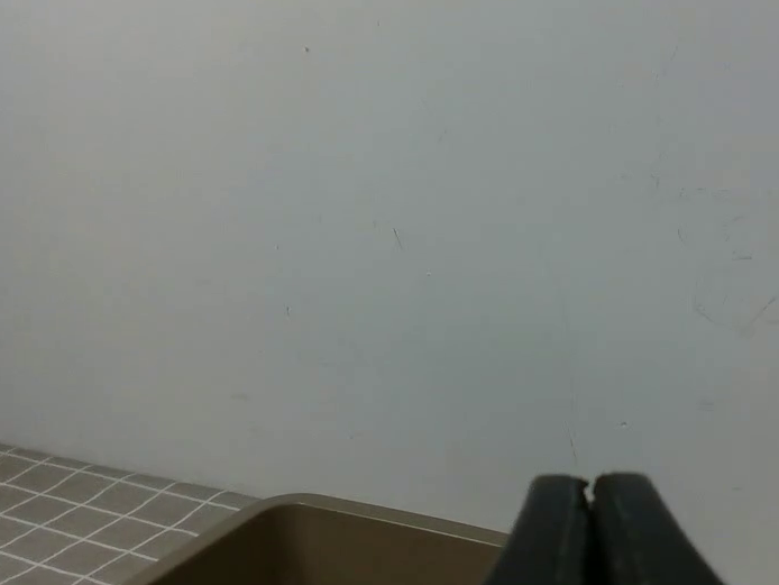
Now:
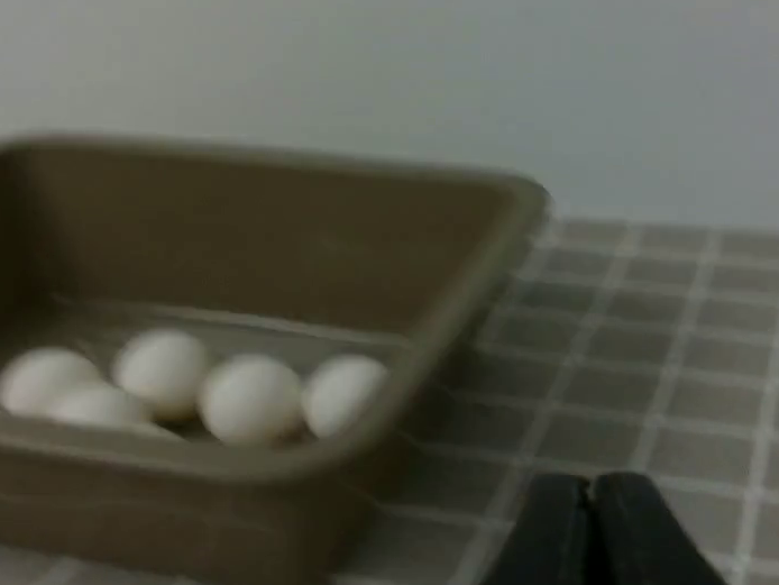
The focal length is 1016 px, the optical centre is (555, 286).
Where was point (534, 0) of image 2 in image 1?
[725, 415]
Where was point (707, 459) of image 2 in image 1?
out of view
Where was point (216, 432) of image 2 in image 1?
out of view
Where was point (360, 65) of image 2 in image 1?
[570, 451]
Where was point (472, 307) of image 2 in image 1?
out of view
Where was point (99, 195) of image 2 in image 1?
[348, 561]
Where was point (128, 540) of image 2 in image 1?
out of view
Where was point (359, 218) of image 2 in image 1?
out of view
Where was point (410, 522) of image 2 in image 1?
out of view
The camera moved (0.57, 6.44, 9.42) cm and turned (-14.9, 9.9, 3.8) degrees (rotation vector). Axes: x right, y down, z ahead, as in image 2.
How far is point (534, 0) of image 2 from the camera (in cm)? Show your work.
Match in image 1: (725, 415)
Lens distortion: small
Without the rotation = (725, 415) rotated by (14.9, -9.9, -3.8) degrees = (546, 143)
Shift in y = 143 − 0 = 143 px
Pixels from centre = 143 − 286 = -143 px
Depth = (focal length × move down − pixels from centre × move ahead) ÷ shift = (1016 × 6.44 − (-143) × 9.42) ÷ 143 = (6543.04 − (-1347.06)) ÷ 143 = 7890.1 ÷ 143 = 55.2 cm
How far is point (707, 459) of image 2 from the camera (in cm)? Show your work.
Match in image 1: out of view, so can't triangulate
Estimated depth ≈ 41.9 cm
